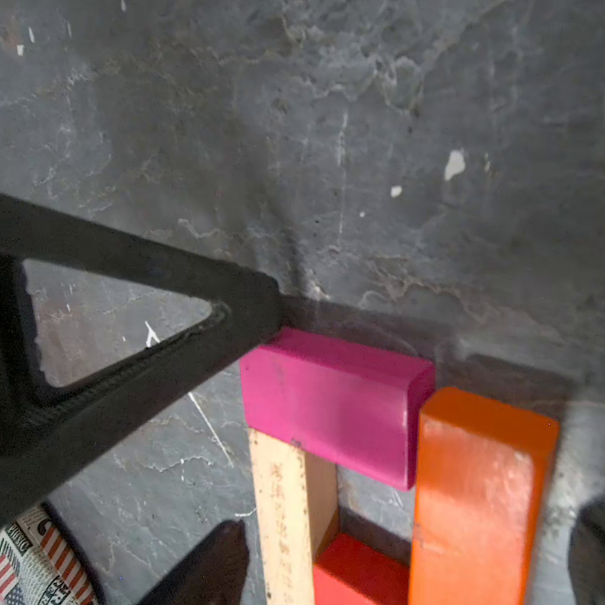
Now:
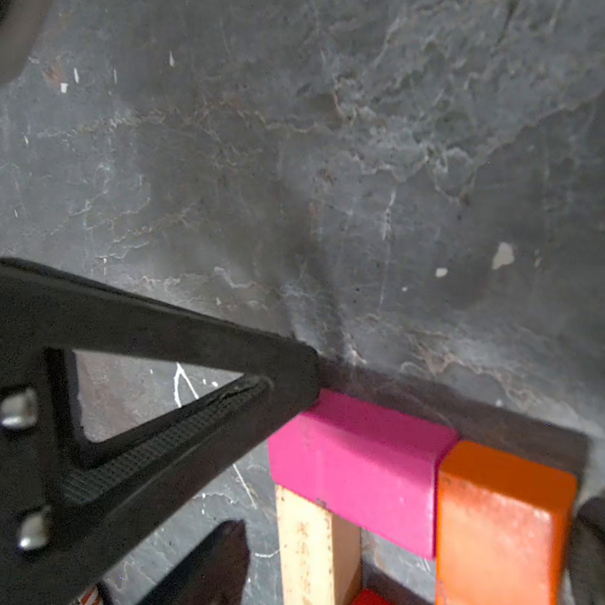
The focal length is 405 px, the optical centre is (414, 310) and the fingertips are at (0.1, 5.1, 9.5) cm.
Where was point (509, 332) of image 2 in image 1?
[464, 245]
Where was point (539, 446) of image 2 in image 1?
[502, 361]
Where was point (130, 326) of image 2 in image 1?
[70, 237]
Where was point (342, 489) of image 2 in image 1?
[314, 424]
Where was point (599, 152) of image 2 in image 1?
[541, 40]
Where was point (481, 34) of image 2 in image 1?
out of view
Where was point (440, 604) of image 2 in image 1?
[417, 547]
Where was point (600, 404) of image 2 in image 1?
[555, 306]
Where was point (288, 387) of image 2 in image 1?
[248, 316]
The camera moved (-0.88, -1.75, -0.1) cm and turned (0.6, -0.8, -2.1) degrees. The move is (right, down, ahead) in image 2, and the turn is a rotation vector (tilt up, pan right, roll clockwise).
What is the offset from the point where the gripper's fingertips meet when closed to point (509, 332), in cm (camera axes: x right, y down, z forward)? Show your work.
Same point in image 1: (464, 245)
Lens distortion: small
Without the rotation = (464, 245) rotated by (-0.6, 0.8, 2.1) degrees = (472, 251)
Shift in y = 251 - 332 = -81 px
Pixels from centre = 251 - 310 = -59 px
Depth = (focal length * move down - pixels from centre * move ahead) / shift = (405 * (-1.75) - (-59) * (-0.1)) / (-81) = (-708.75 - 5.9) / (-81) = -714.65 / (-81) = 8.8 cm
Right of the camera = (x - centre x) * depth / focal length = (509 - 414) * 8.8 / 405 = 2.1 cm
Down from the camera = (y - centre y) * depth / focal length = (332 - 310) * 8.8 / 405 = 0.5 cm
Offset = (right, down, depth) - fingertips = (2.1, 0.5, 8.8) - (0.1, 5.1, 9.5) = (2.0, -4.6, -0.7) cm
Is that point where the fingertips would close? no
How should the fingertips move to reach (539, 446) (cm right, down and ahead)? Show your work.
Same point in image 1: (502, 361)
Lens distortion: small
Without the rotation = (502, 361) rotated by (-0.6, 0.8, 2.1) degrees = (506, 369)
Shift in y = 369 - 446 = -77 px
Pixels from centre = 369 - 310 = 59 px
Depth = (focal length * move down - pixels from centre * move ahead) / shift = (405 * (-1.75) - 59 * (-0.1)) / (-77) = (-708.75 - (-5.9)) / (-77) = -702.85 / (-77) = 9.1 cm
Right of the camera: about 2.8 cm
Down from the camera: about 2.9 cm
Offset = (right, down, depth) - fingertips = (2.8, 2.9, 9.1) - (0.1, 5.1, 9.5) = (2.7, -2.2, -0.4) cm
Is that point where the fingertips would close? no
